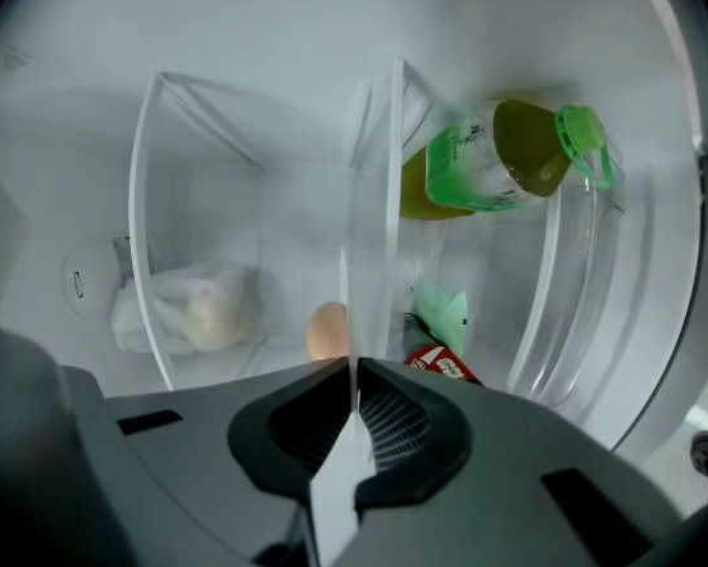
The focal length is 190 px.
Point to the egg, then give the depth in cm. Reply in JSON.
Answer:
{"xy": [328, 329], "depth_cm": 14.8}

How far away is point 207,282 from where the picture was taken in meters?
0.251

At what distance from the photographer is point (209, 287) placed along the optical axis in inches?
9.91

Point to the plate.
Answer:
[341, 491]

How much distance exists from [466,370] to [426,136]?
30.8cm

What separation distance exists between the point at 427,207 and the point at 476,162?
124 mm

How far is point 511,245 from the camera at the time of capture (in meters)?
0.339

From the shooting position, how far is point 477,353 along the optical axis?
434 millimetres

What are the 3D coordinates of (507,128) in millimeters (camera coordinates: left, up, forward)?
(-109, 109, 90)

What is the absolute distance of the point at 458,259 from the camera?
402 millimetres

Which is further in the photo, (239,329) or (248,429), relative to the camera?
(239,329)

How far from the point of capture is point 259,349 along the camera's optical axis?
42.1 centimetres

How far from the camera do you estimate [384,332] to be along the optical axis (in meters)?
0.142

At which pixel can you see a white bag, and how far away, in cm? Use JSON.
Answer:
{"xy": [196, 307], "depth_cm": 24.1}

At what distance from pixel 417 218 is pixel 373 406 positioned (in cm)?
31.9

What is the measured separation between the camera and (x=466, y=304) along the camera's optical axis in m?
0.267

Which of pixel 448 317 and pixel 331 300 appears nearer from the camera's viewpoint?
pixel 448 317

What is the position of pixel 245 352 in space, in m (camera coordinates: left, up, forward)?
(0.245, -0.158, 0.402)

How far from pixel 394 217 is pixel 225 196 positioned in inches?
15.56

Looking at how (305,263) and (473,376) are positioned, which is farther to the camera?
(305,263)
